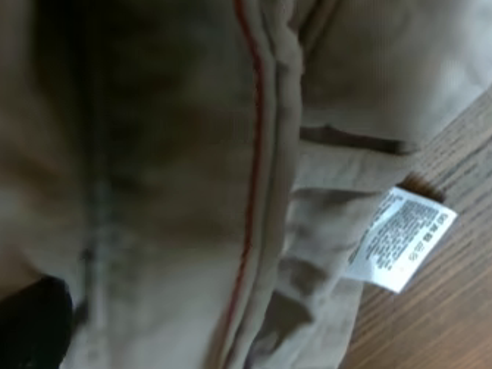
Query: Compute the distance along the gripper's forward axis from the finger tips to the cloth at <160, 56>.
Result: 5.9 centimeters
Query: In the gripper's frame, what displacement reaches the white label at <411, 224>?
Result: Right by 3.9 centimeters, down by 2.8 centimeters and forward by 6.5 centimeters
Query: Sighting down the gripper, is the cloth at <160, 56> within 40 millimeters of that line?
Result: No
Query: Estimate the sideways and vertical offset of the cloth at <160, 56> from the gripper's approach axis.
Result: Left by 3.9 centimeters and up by 3.4 centimeters
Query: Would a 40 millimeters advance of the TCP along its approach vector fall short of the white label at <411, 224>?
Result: Yes
